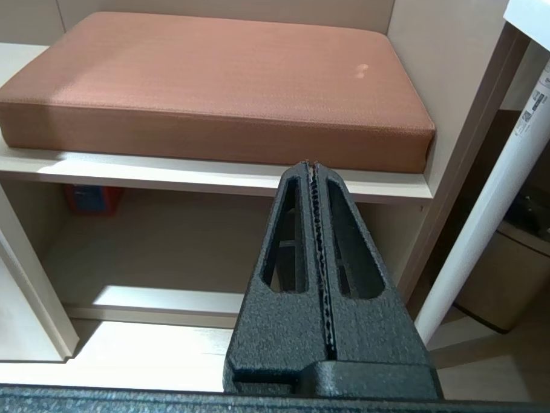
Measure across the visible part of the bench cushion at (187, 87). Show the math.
Real size ≈ 66.7 cm
Endpoints: (14, 76), (421, 102)
Apparent size = √((421 − 14)² + (102 − 76)²) = 408 px
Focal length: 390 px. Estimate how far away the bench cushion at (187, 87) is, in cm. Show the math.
Depth = focal length × real size / apparent size = 390 × 66.7 / 408 = 63.8 cm
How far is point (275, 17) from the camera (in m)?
0.908
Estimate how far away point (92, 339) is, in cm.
84.1
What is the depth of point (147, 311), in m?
0.849
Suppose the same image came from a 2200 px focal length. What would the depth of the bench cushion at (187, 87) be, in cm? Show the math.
Depth = focal length × real size / apparent size = 2200 × 66.7 / 408 = 359.7 cm
